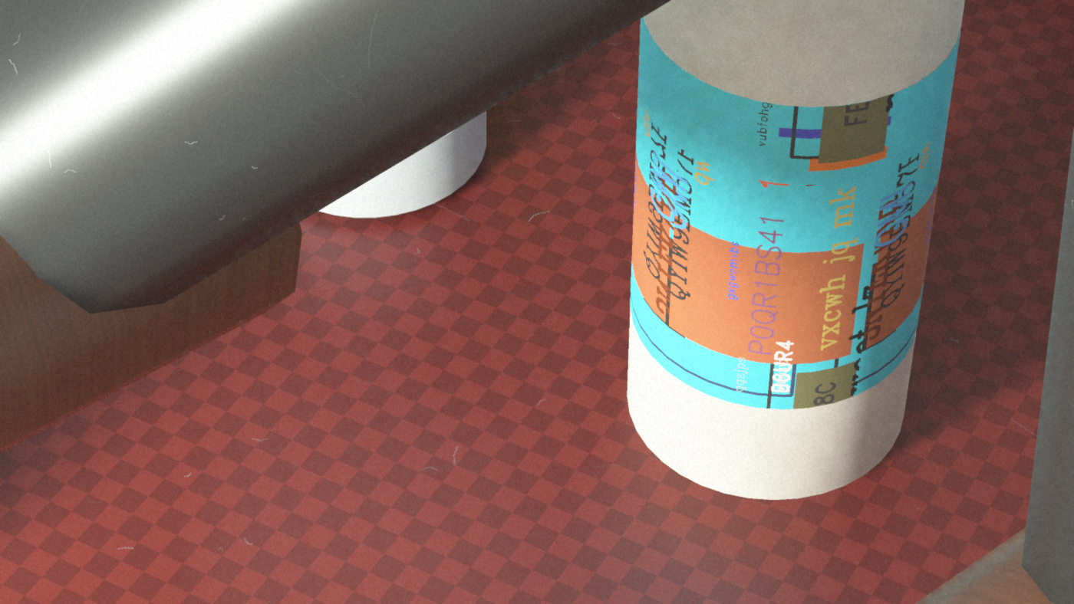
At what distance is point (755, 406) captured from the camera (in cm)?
74.5

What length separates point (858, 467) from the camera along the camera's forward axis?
0.775 meters

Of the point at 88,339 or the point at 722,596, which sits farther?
the point at 722,596

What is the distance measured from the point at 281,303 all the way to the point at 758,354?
182mm

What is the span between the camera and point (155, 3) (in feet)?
1.419

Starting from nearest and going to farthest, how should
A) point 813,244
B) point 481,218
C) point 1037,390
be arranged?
point 813,244 → point 1037,390 → point 481,218

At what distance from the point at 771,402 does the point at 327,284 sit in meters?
0.173

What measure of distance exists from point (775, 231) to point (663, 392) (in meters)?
0.086

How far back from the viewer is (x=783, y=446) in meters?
0.756

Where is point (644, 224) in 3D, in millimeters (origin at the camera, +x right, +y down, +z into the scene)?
(31, -22, 734)

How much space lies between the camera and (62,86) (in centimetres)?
44.5

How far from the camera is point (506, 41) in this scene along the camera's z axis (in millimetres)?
420

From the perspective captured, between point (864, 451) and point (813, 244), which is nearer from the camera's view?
point (813, 244)

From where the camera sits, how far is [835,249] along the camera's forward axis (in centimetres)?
70.2

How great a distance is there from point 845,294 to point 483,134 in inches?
7.93

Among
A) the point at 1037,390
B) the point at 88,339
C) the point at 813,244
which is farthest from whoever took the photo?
the point at 1037,390

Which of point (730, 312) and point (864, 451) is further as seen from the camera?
point (864, 451)

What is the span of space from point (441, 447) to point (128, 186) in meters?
0.348

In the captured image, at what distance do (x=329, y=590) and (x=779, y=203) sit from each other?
0.179 metres

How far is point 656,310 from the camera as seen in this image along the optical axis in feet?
2.446

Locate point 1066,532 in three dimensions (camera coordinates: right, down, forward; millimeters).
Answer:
(103, 45, 490)

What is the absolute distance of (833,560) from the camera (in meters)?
0.755

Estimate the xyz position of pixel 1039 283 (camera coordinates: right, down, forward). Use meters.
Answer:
(0.167, -0.006, 0.842)
